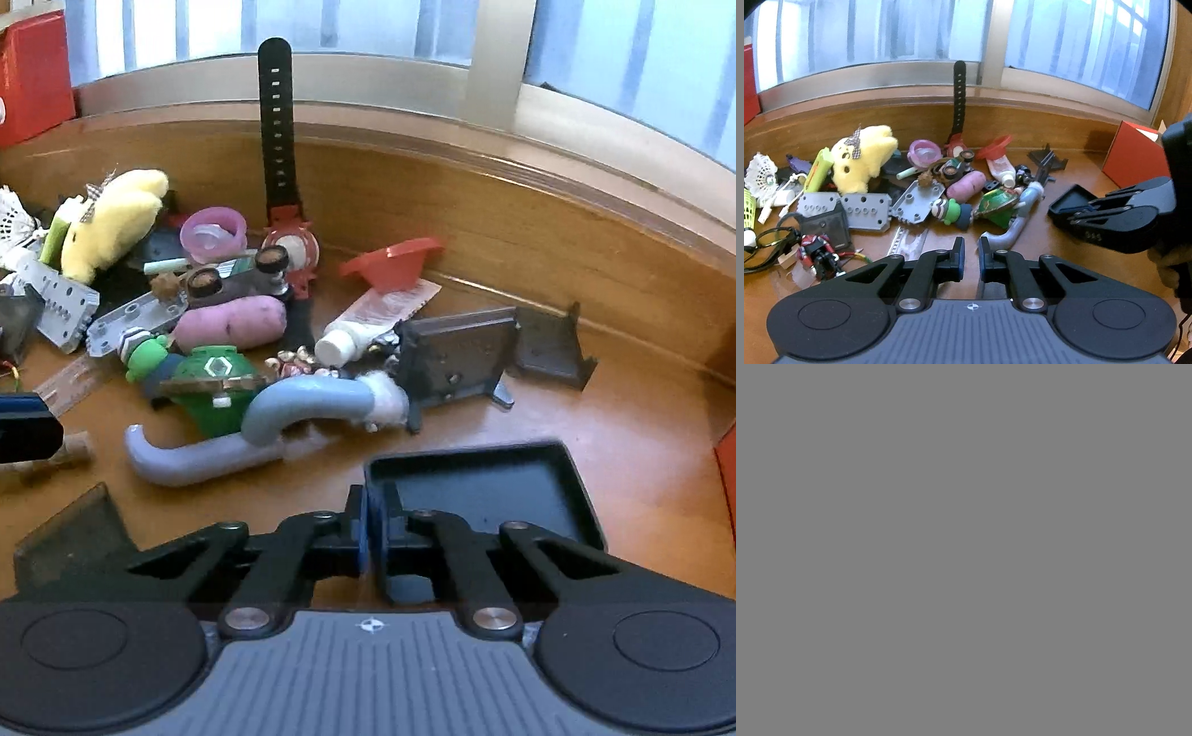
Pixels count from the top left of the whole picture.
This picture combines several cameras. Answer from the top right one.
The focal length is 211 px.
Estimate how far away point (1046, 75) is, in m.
0.414
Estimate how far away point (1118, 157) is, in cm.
34.1
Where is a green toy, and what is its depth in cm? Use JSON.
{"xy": [997, 203], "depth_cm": 21.8}
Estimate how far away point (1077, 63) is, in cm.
53.6
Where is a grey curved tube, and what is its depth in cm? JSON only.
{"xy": [1019, 216], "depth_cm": 23.2}
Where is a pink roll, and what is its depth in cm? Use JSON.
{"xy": [965, 186], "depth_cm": 25.0}
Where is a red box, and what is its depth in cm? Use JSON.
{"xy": [1136, 159], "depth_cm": 30.0}
